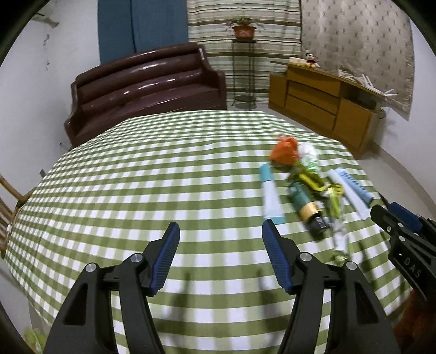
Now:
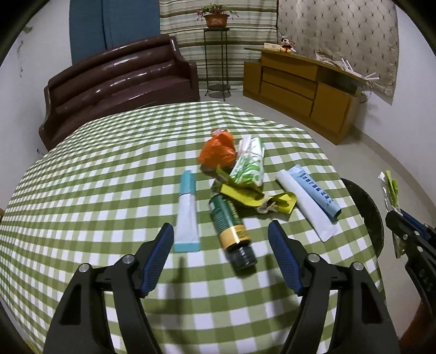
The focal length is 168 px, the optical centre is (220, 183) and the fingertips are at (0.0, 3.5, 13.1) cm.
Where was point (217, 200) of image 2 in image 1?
[296, 185]
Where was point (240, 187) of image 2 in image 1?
[310, 177]
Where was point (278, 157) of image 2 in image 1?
[325, 161]
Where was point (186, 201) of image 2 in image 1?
[270, 186]
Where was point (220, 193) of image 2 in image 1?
[298, 180]
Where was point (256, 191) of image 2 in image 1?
[319, 181]
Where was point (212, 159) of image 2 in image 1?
[283, 157]
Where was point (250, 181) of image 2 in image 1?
[314, 174]
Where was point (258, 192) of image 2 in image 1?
[319, 182]
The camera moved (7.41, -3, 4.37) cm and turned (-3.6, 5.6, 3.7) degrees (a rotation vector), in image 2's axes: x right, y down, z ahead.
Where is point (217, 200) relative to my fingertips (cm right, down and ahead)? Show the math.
Match in image 1: (296, 185)
Lens distortion: too large to triangulate
Depth by eye ≈ 14.8 cm
Right of the camera = (x - centre x) · depth / focal length = (217 - 220) · 14.8 / 168 = -0.3 cm
Down from the camera = (y - centre y) · depth / focal length = (200 - 183) · 14.8 / 168 = 1.5 cm
Offset = (right, down, depth) - fingertips = (-0.3, 1.5, 14.8) - (0.0, 3.5, 13.1) = (-0.3, -2.0, 1.7) cm
Between the fingers? no
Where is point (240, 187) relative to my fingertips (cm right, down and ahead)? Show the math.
Match in image 1: (310, 177)
Lens distortion: too large to triangulate
Depth by eye ≈ 15.6 cm
Right of the camera = (x - centre x) · depth / focal length = (240 - 220) · 15.6 / 168 = 1.9 cm
Down from the camera = (y - centre y) · depth / focal length = (187 - 183) · 15.6 / 168 = 0.4 cm
Offset = (right, down, depth) - fingertips = (1.9, 0.4, 15.6) - (0.0, 3.5, 13.1) = (1.9, -3.1, 2.5) cm
Between the fingers? no
